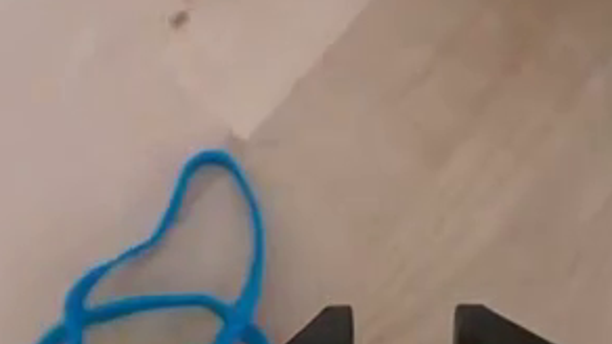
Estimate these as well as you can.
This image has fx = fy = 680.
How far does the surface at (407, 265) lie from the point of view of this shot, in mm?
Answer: The surface at (407, 265) sits about 192 mm away.
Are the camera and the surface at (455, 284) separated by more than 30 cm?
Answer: No
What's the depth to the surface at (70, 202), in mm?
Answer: 186 mm from the camera.
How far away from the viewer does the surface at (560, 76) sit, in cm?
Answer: Roughly 20.8 cm from the viewpoint.
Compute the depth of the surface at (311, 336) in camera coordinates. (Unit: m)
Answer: The depth is 0.090 m.
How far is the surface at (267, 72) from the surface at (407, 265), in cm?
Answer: Just about 6.8 cm.
